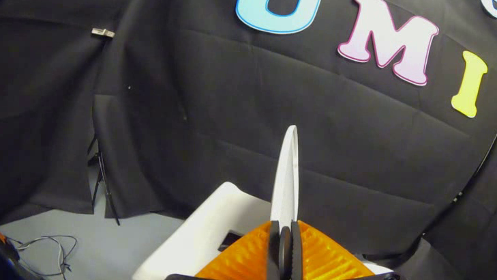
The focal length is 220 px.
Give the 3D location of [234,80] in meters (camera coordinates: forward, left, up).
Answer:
(0.729, 0.051, 0.226)

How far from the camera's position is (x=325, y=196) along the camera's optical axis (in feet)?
2.58

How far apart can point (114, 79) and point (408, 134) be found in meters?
1.17

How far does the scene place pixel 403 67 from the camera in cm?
59.9

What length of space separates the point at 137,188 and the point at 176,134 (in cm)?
43.3

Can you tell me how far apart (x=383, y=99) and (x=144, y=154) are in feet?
3.23

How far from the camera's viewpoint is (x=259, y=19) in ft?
2.15

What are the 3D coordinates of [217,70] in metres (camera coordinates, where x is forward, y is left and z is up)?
(0.728, 0.112, 0.268)

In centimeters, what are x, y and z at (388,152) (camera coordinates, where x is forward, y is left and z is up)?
(68.7, -49.5, -5.7)

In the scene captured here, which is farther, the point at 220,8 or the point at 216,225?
the point at 220,8

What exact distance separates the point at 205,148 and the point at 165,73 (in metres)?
0.36

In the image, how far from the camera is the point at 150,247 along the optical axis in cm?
95.0

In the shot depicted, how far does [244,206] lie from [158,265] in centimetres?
25.1

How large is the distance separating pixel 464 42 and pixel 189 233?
115.2 centimetres

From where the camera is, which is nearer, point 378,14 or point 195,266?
point 195,266

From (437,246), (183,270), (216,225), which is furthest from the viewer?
(437,246)

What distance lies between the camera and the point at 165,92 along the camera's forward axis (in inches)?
31.24

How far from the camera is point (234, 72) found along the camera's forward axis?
0.72 m

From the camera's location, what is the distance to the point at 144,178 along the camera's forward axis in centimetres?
99.2

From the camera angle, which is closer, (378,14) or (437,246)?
(378,14)

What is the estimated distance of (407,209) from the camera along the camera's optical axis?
2.427ft

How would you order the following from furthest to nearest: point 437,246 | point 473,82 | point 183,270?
point 437,246 > point 473,82 > point 183,270

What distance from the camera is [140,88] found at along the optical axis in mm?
806
